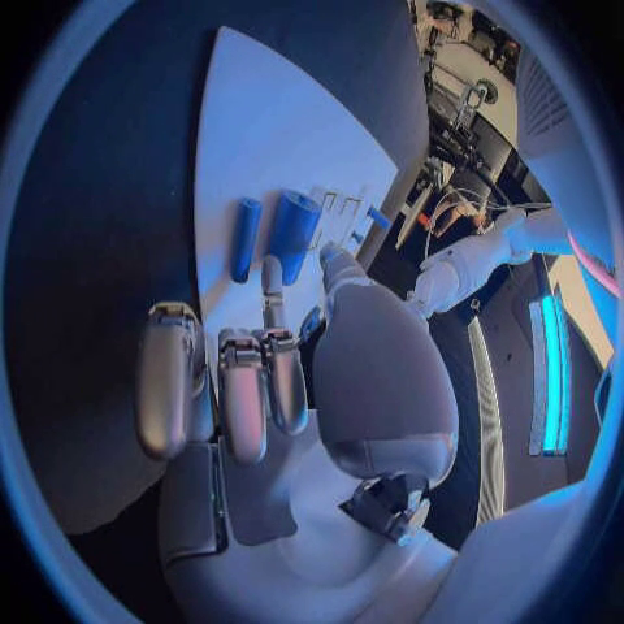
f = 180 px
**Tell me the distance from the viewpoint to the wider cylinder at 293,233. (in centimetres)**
12.5cm

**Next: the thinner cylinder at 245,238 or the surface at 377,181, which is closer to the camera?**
The thinner cylinder at 245,238

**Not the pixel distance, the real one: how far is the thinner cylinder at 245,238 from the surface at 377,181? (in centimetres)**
25.5cm

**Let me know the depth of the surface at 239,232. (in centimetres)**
10.4cm

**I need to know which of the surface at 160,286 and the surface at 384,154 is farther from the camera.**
The surface at 384,154

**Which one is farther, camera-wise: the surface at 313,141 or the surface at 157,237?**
The surface at 313,141

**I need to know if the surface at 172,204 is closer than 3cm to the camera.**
No

